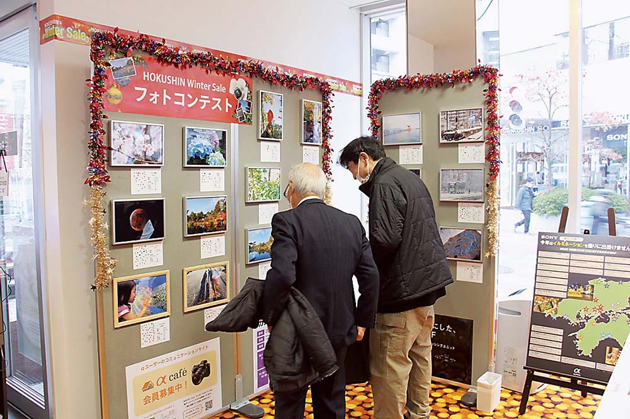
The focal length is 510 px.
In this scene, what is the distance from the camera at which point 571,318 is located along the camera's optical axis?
3.16m

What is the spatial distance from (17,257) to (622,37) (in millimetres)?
4295

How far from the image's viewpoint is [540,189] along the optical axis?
4.00m

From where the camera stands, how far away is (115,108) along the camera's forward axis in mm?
2588

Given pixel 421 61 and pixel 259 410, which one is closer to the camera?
pixel 259 410

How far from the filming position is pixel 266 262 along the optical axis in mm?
3484

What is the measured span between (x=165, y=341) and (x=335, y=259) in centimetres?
120

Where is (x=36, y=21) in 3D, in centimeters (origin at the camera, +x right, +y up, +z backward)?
(-149, 101, -275)

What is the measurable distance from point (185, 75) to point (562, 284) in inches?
103

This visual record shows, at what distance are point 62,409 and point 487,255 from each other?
8.85 ft

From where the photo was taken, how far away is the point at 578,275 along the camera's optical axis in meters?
3.18

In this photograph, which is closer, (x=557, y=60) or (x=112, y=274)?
(x=112, y=274)

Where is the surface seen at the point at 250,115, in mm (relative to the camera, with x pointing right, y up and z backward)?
(-412, 601, -3275)

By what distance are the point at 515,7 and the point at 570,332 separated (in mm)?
2500

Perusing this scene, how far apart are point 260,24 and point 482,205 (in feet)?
6.78

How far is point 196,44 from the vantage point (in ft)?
10.9

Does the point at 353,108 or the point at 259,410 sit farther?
the point at 353,108

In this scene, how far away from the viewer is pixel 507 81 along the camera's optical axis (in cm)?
411

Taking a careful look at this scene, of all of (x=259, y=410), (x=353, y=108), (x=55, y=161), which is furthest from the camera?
(x=353, y=108)

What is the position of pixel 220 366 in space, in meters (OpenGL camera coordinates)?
(-0.59, -0.98, -3.21)

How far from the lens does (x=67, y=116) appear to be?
2.63 m

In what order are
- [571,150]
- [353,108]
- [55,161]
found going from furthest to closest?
[353,108], [571,150], [55,161]

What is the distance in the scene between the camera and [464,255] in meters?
3.56
